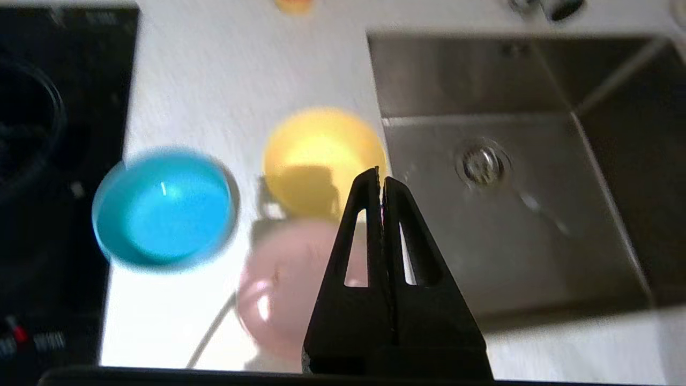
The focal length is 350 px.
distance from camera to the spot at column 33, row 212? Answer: 33.7 centimetres
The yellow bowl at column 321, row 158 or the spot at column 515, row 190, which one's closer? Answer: the yellow bowl at column 321, row 158
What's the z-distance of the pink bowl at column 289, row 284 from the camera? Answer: 34.3 centimetres
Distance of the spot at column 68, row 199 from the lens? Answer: 34.5 centimetres
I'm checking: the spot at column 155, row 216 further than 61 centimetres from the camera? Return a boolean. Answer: false
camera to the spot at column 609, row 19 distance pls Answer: 56.8 centimetres
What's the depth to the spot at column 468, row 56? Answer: 54.7 centimetres
